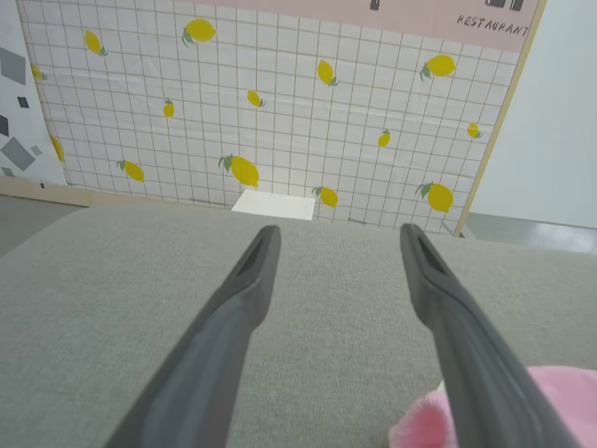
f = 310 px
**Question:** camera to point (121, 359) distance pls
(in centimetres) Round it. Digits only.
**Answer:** 22

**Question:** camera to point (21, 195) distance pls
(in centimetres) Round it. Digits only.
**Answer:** 105

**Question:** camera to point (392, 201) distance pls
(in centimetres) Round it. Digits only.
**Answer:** 89

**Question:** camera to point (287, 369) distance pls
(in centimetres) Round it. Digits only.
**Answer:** 22

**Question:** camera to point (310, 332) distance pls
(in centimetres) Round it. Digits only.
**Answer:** 25

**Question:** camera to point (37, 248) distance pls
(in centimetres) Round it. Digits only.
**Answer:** 34

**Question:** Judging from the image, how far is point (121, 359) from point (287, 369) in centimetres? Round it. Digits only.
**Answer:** 12

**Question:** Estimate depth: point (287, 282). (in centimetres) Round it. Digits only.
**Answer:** 30

